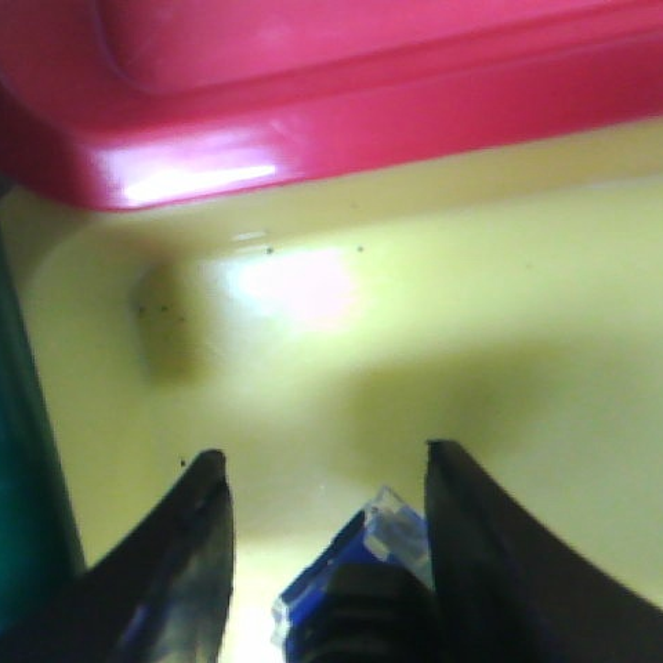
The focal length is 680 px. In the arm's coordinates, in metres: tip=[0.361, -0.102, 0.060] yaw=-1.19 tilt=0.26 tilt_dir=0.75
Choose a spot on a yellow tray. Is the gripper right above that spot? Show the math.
Yellow tray: at (550, 304)
Going straight down, the gripper lands at: (356, 425)
Error right in the picture ~ 0.044 m
Error up in the picture ~ 0.029 m
Picture right, in the arm's axes = (cos(yaw), sin(yaw)) = (cos(-1.19), sin(-1.19)) = (0.372, -0.928)
Picture up, in the arm's axes = (-sin(yaw), cos(yaw)) = (0.928, 0.372)
Move = error right * picture right + error up * picture up = 0.044 * (0.372, -0.928) + 0.029 * (0.928, 0.372) = (0.043, -0.030) m
New position = tip + move = (0.361, -0.102) + (0.043, -0.030) = (0.404, -0.132) m
Length of the move = sqrt(0.043**2 + (-0.030)**2) = 0.052 m
Lined up (within 0.02 m)? 0.052 >= 0.02, so no
